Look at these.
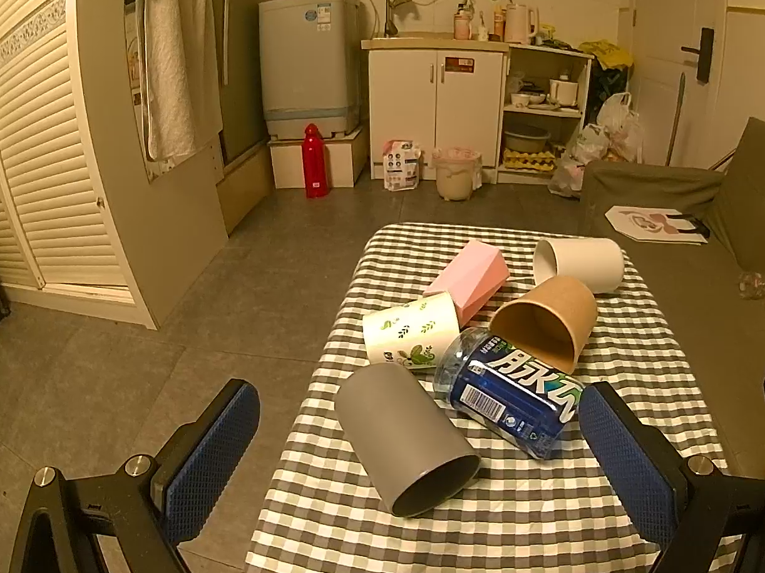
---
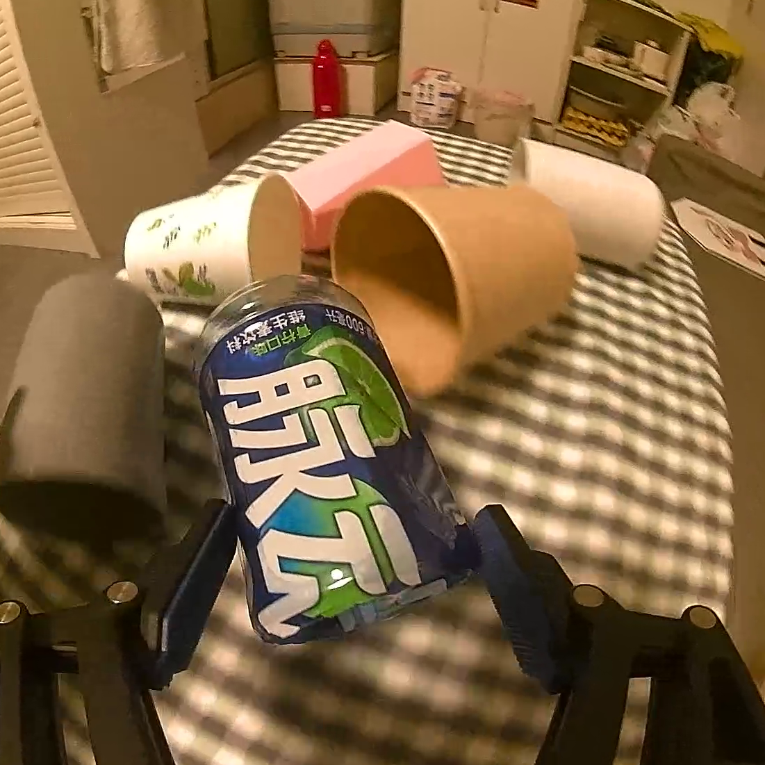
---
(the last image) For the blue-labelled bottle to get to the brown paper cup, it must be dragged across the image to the right.
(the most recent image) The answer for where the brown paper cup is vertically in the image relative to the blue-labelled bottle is up.
